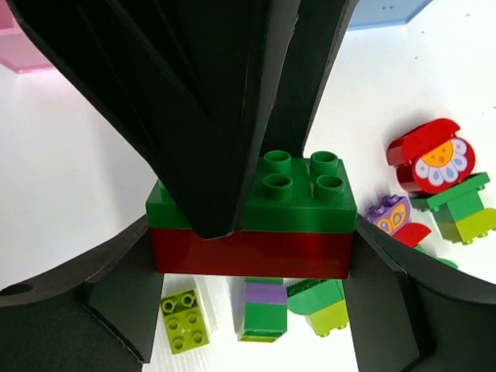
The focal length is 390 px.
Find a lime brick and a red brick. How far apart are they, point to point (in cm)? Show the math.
Lime brick: at (185, 320), depth ≈ 31.2 cm
Red brick: at (250, 252), depth ≈ 12.2 cm
Gap across the image ≈ 11.5 cm
Depth gap = 31.2 − 12.2 = 19.0 cm
Distance = √(gap across the image² + depth gap²) = √(11.5² + 19.0²) = 22.2 cm
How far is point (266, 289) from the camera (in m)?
0.294
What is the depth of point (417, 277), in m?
0.082
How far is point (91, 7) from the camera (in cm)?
8.4
